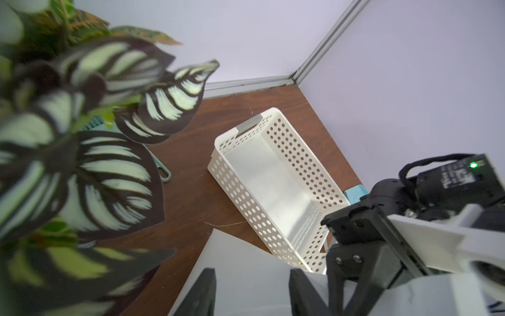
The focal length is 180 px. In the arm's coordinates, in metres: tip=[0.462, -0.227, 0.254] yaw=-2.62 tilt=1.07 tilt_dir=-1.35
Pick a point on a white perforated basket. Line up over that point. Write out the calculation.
White perforated basket: at (240, 128)
Where the gripper would land: (180, 278)
Offset right in the image ≈ 0.050 m
Offset up in the image ≈ 0.233 m
Image right, in the arm's axes = (cos(yaw), sin(yaw)) = (cos(-2.62), sin(-2.62)) = (-0.867, -0.498)
Image up, in the arm's axes = (-sin(yaw), cos(yaw)) = (0.498, -0.867)
Move = offset right · image right + offset up · image up = 0.050 · (-0.867, -0.498) + 0.233 · (0.498, -0.867) = (0.073, -0.227) m
New position = tip + move = (0.462, -0.227) + (0.073, -0.227) = (0.535, -0.454) m
Length of the move = √(0.073² + (-0.227)²) = 0.238 m
Lined up already (within 0.02 m)? 0.238 ≥ 0.02, so no
